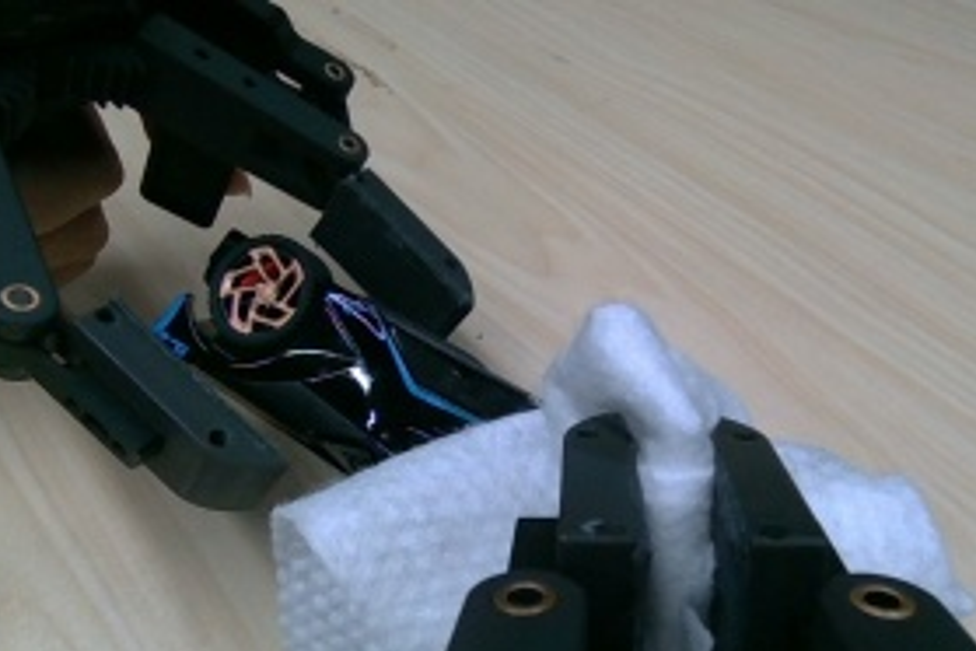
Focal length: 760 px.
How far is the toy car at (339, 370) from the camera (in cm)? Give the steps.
Actual span ≈ 3.1 cm
Endpoints: (295, 439), (380, 310)
Apparent span = √((380 - 295)² + (439 - 310)²) = 154 px
Depth = focal length × actual span / apparent span = 760 × 3.1 / 154 = 15.3 cm
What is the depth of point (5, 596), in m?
0.166
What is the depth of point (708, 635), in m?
0.086
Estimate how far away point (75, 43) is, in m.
0.154
